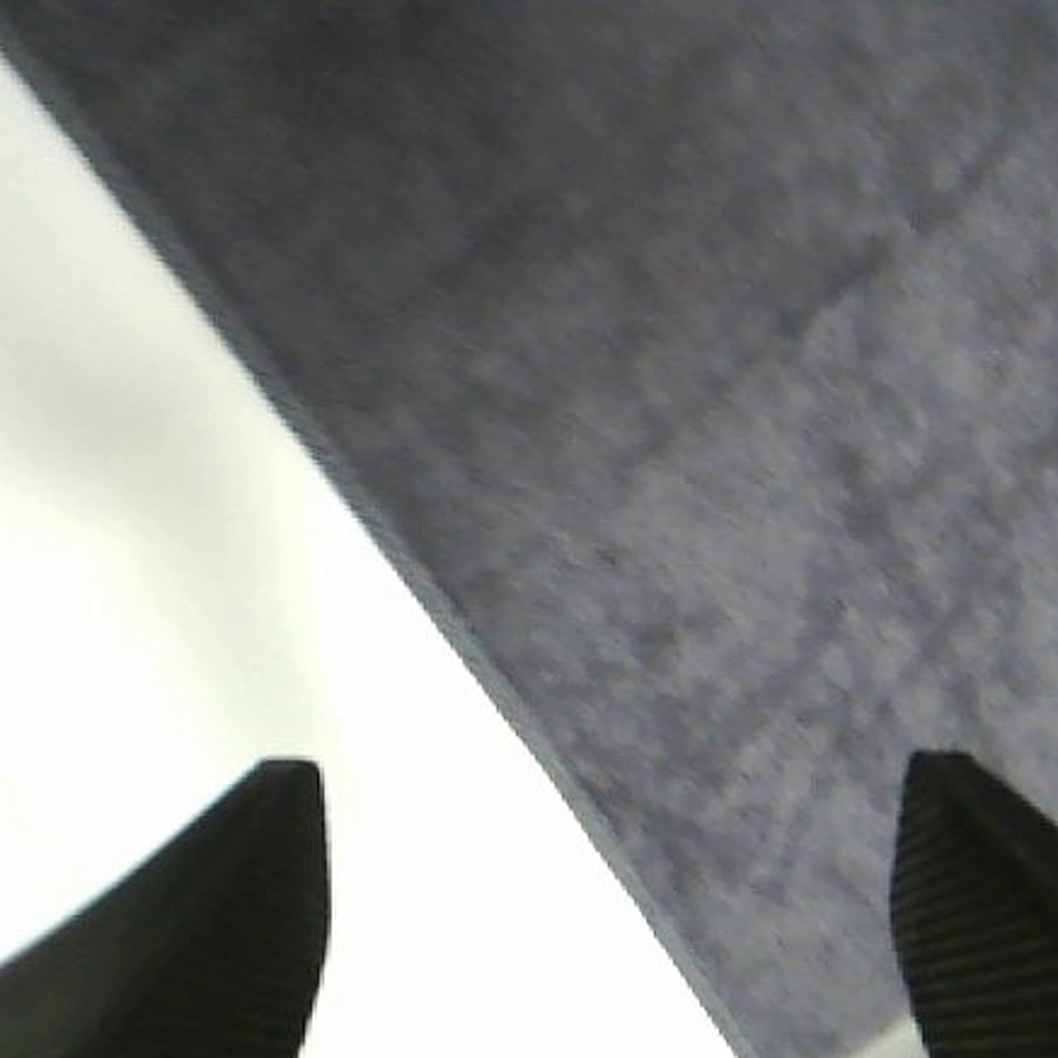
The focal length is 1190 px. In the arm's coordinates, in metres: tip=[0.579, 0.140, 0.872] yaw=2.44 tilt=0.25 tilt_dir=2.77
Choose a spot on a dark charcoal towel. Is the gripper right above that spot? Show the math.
Dark charcoal towel: at (826, 386)
Going straight down, the gripper lands at: (446, 496)
Offset right in the picture ≈ 0.086 m
Offset up in the picture ≈ 0.021 m
Picture right, in the arm's axes = (cos(yaw), sin(yaw)) = (cos(2.44), sin(2.44)) = (-0.764, 0.645)
Picture up, in the arm's axes = (-sin(yaw), cos(yaw)) = (-0.645, -0.764)
Move = offset right · picture right + offset up · picture up = 0.086 · (-0.764, 0.645) + 0.021 · (-0.645, -0.764) = (-0.079, 0.039) m
New position = tip + move = (0.579, 0.140) + (-0.079, 0.039) = (0.500, 0.179) m
Length of the move = √((-0.079)² + 0.039²) = 0.088 m
Lined up (within 0.02 m)? 0.088 ≥ 0.02, so no
